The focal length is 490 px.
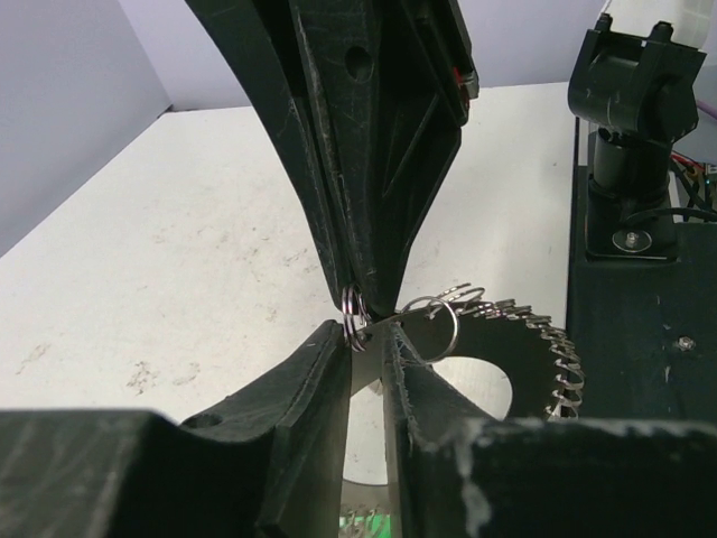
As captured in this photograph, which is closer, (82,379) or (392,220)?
(392,220)

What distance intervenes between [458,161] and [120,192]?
48.6 cm

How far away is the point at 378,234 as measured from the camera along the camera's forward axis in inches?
6.17

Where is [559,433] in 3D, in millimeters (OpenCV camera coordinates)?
(14, 11, 32)

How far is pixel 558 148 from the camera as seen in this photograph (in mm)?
532

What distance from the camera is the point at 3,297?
585 mm

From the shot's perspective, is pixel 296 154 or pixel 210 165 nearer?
pixel 296 154

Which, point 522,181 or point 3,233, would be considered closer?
point 522,181

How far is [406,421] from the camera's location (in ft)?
0.238

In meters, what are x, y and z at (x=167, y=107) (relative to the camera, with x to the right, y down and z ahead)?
(-0.370, -0.315, 0.958)

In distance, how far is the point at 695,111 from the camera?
14.21 inches

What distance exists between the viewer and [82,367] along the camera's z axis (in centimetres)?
46.6

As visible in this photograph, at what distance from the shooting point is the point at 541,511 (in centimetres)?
2.9

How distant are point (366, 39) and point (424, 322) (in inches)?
3.42

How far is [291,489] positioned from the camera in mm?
72

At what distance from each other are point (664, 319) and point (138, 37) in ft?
3.051

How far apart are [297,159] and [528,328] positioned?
3.72 inches
